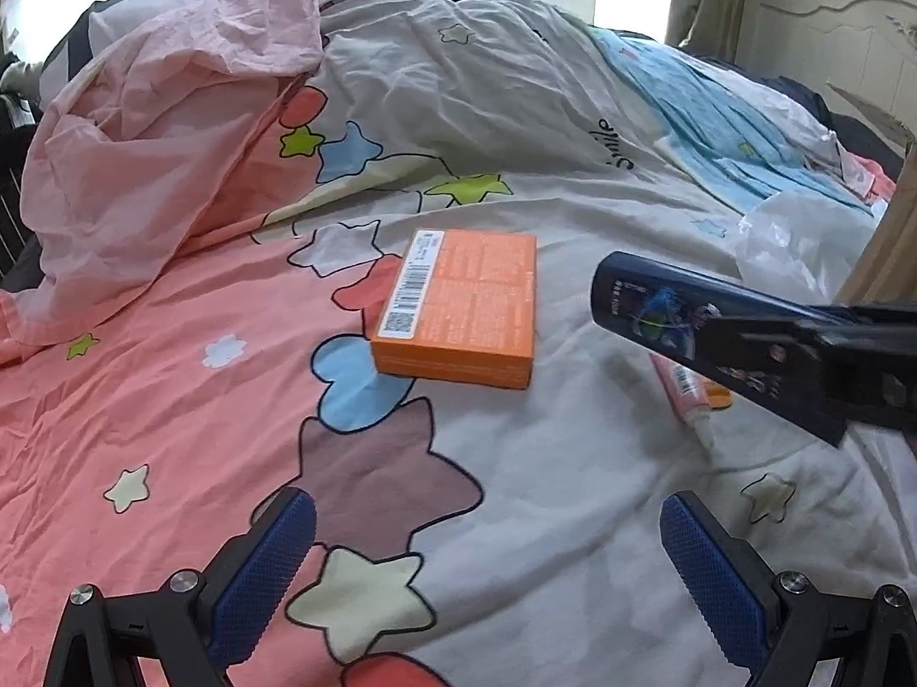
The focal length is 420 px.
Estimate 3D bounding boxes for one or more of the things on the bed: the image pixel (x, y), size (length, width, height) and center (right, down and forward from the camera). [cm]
- orange box: [460, 306], [9.5, 7.3, 2.6], [0.3, -2.2, 22.5] cm

